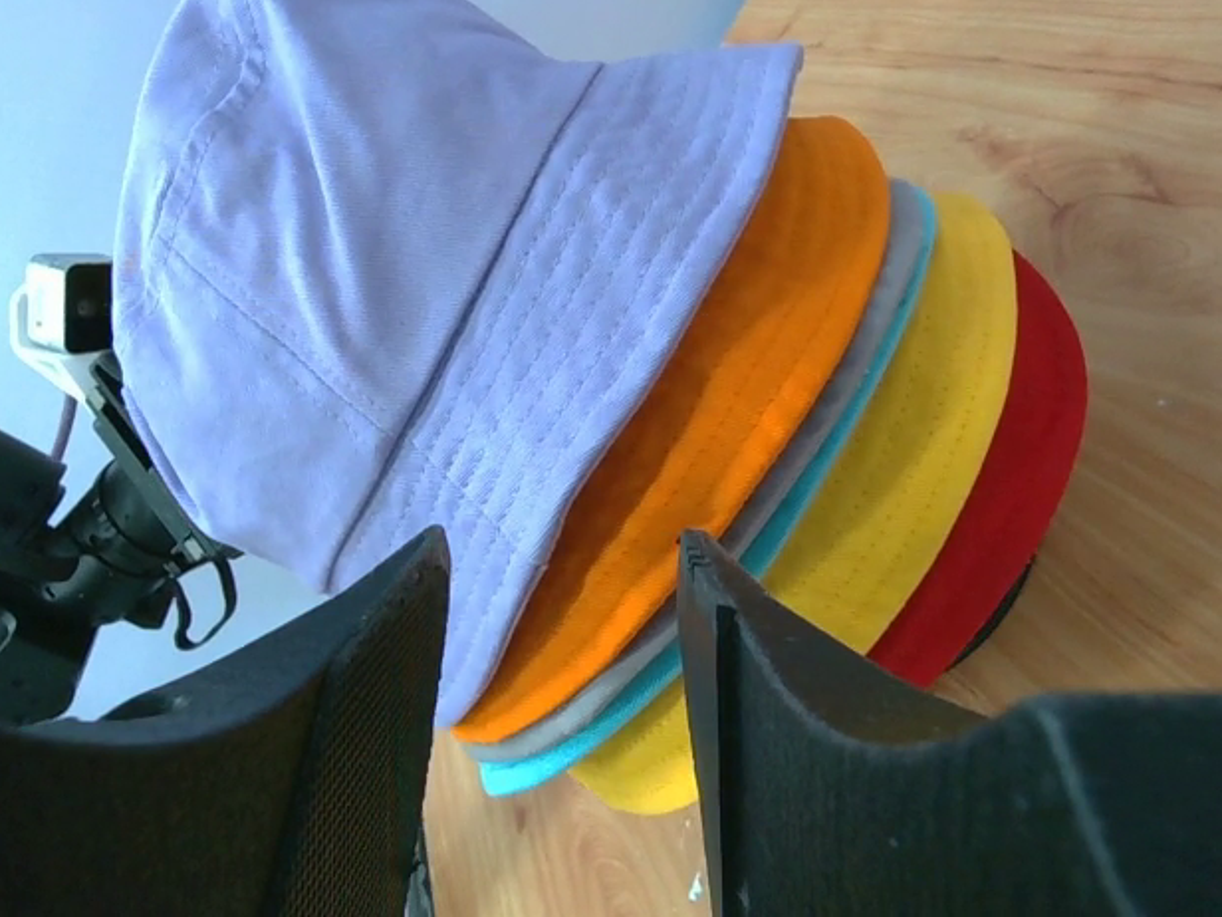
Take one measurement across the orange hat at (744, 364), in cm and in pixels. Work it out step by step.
True size ~ 15.5 cm
Edge pixels: (543, 717), (870, 143)
Size in pixels = sqrt((870 - 543)**2 + (717 - 143)**2) = 661 px
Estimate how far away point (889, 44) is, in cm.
48.9
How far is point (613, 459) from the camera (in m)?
0.181
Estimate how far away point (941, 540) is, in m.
0.185
